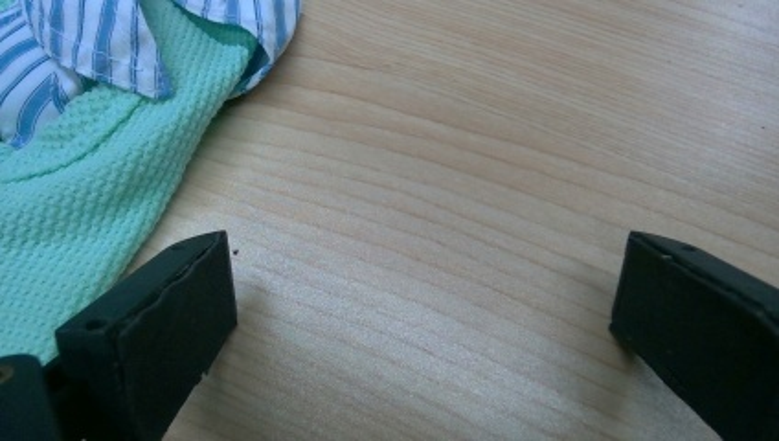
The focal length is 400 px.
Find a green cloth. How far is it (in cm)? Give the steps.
Pixel: (90, 179)
Edges: (34, 139), (159, 214)
Size in pixels = √((159 − 34)² + (214 − 139)²) = 146 px
Actual size ≈ 4.0 cm
Distance from the camera = focal length × actual size ÷ size in pixels = 400 × 4.0 ÷ 146 = 11.0 cm
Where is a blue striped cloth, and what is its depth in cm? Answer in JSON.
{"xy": [74, 41], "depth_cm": 10.5}
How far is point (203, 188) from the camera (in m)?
0.111
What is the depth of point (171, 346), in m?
0.063
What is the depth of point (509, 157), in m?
0.116
